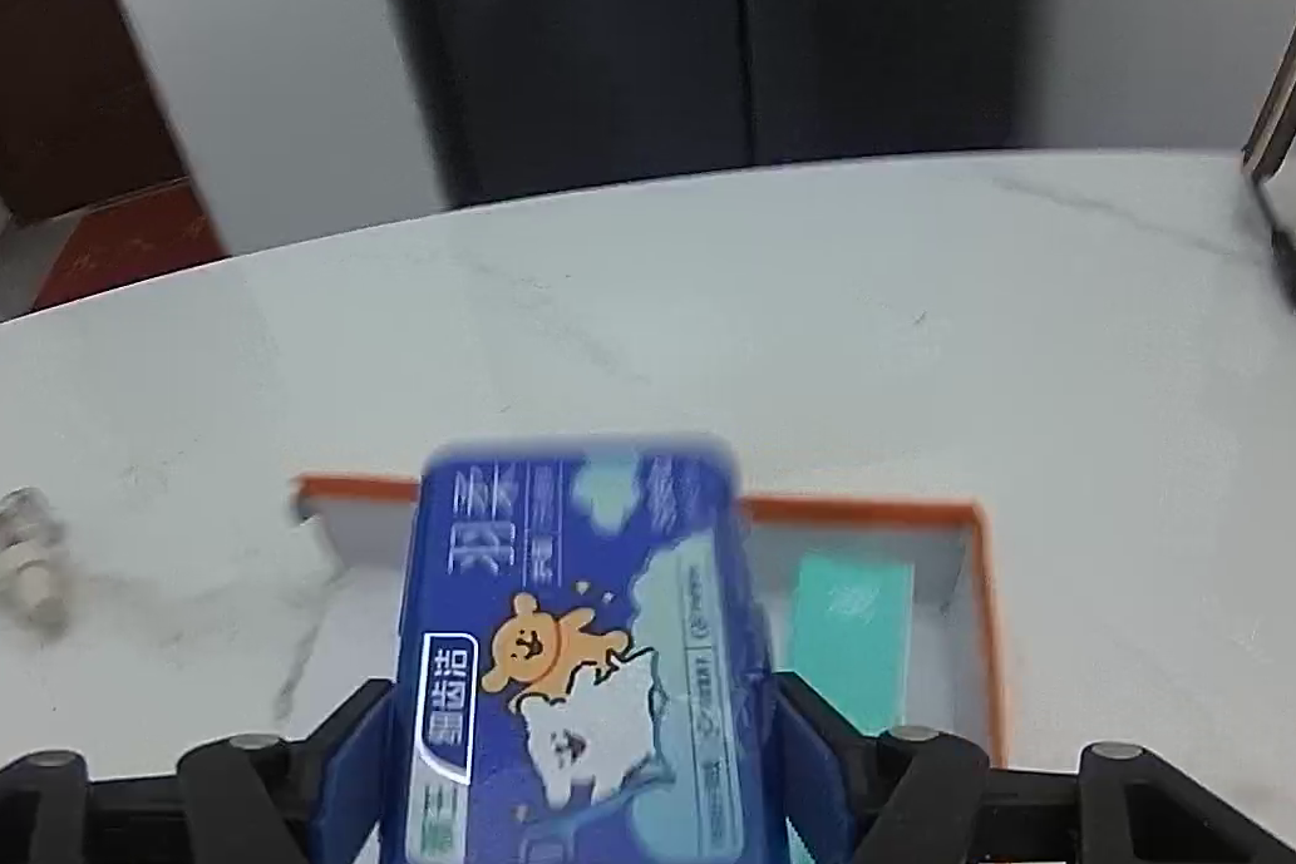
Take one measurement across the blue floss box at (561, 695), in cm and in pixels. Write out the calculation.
Physical size ≈ 5.0 cm
Endpoints: (396, 699), (769, 692)
Size in pixels = √((769 - 396)² + (699 - 692)²) = 373 px
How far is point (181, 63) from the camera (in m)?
1.069
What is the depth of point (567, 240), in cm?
46.7
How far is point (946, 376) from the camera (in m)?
0.363
